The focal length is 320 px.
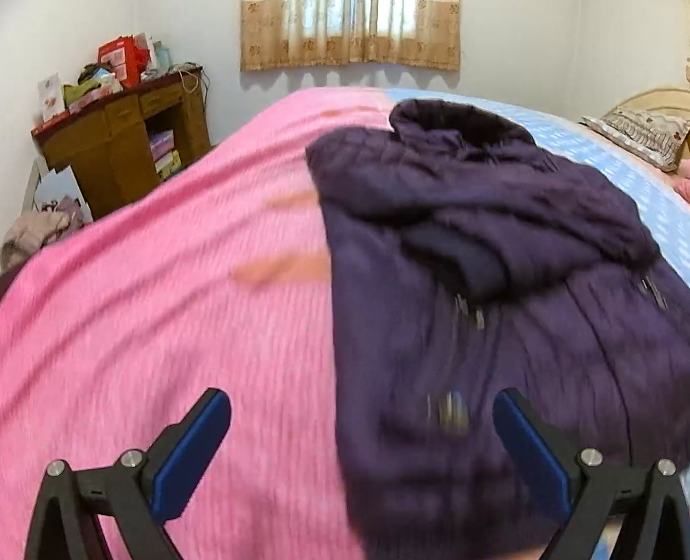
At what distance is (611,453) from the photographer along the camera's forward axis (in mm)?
114

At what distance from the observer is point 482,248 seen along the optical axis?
207 mm

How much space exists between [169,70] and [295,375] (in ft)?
6.973

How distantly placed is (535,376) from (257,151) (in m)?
0.445

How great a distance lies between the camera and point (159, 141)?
1.405m

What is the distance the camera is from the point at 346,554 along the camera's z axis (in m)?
0.109

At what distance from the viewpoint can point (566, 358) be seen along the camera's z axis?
16.0cm

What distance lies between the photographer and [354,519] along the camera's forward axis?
0.117 m

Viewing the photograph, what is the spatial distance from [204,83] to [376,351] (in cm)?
232.1

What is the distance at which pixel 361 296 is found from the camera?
202mm

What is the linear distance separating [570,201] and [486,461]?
26.3 cm

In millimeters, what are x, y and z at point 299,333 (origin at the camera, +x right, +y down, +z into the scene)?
(-29, 34, 196)

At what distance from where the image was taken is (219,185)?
1.144 ft

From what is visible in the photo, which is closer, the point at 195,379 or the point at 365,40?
the point at 195,379

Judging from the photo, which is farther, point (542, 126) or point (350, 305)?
point (542, 126)

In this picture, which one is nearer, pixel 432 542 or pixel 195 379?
pixel 432 542

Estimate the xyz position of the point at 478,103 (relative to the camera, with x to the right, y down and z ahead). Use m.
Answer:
(0.514, -0.705, 1.025)

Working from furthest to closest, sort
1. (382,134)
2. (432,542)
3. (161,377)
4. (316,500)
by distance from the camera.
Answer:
(382,134) > (161,377) > (316,500) > (432,542)

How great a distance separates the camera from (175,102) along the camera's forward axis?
4.686 feet

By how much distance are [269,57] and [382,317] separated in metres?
2.096

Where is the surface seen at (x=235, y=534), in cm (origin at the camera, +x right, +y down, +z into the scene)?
(-5.4, 11.8, 10.7)

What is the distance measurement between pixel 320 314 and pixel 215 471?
11.9 centimetres

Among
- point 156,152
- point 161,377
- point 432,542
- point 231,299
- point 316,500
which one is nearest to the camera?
point 432,542
